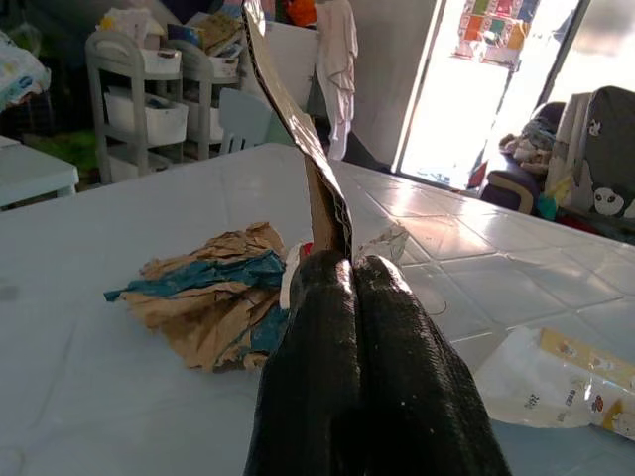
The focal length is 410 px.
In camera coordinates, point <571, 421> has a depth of 0.24 m.
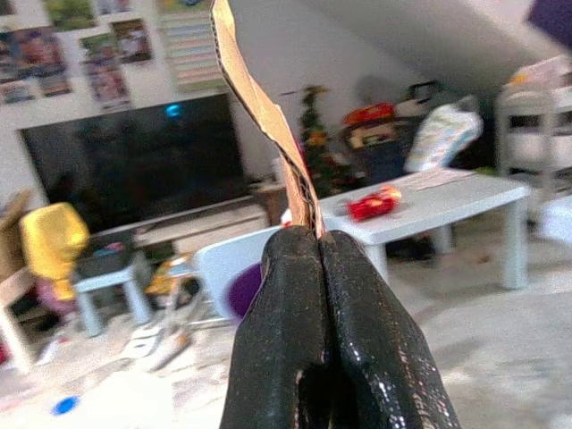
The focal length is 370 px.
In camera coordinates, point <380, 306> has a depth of 0.06 m.
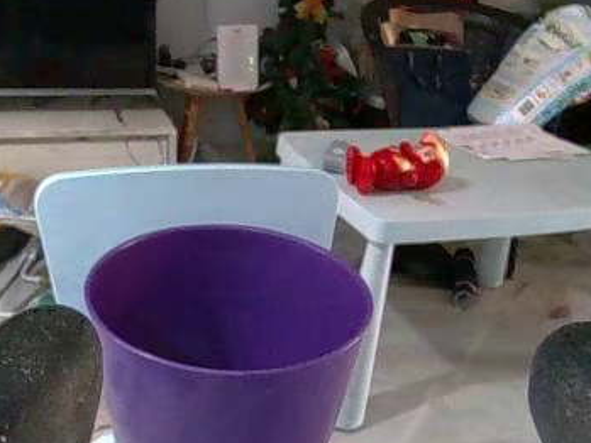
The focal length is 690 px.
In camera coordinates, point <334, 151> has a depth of 1.38 m.
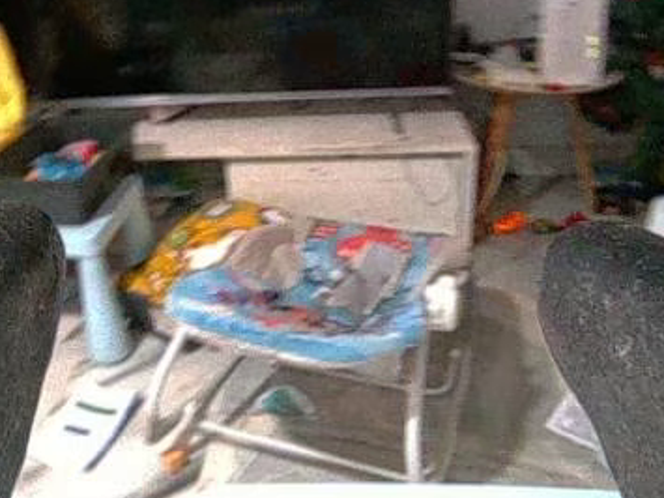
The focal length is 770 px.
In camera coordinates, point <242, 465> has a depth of 1.22 m.
